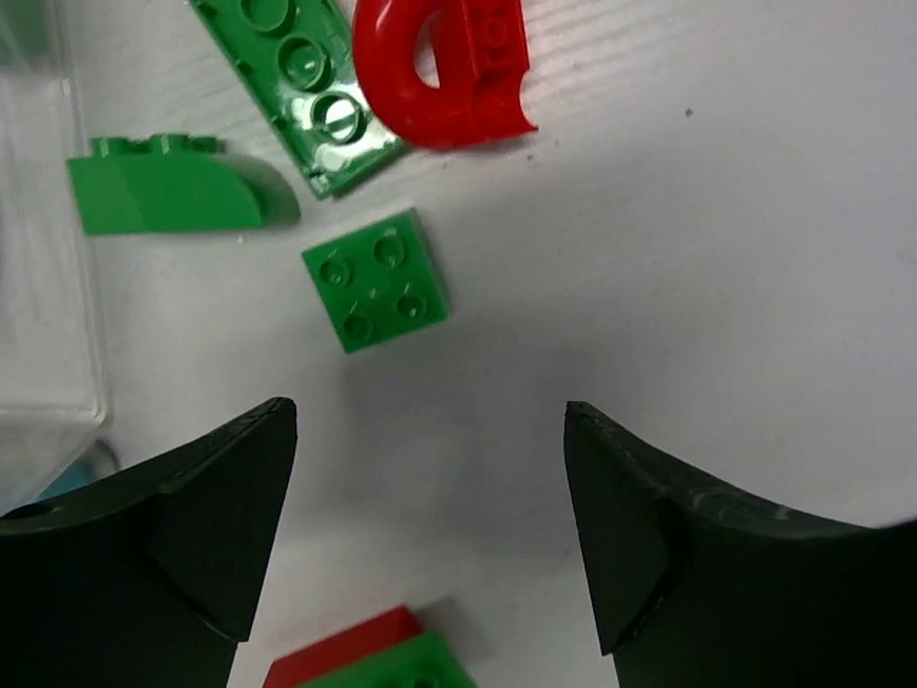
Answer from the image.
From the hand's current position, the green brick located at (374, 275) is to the left.
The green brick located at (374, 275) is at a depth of 0.154 meters.
